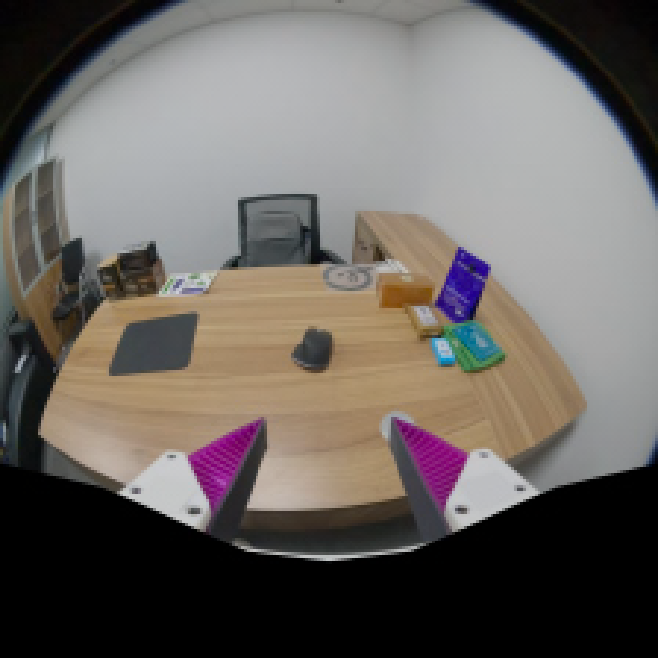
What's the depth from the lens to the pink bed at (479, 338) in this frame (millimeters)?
Can't see any pink bed.
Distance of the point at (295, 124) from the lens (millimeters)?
1346
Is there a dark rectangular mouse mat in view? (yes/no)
Yes.
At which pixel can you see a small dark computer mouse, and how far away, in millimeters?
(312, 351), 526 mm
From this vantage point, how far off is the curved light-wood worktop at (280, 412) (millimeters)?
451
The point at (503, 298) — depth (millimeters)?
821
